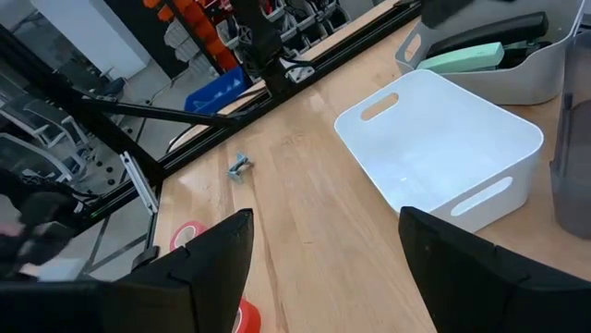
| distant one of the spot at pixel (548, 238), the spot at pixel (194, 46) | The spot at pixel (194, 46) |
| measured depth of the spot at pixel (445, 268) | 3.1 inches |
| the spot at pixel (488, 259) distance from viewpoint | 2.6 inches |
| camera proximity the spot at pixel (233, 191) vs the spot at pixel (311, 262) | The spot at pixel (311, 262) |
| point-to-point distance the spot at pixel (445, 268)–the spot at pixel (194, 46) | 113.9 inches |
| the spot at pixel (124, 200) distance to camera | 28.7 inches |
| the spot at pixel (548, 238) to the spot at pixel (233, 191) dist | 17.5 inches |
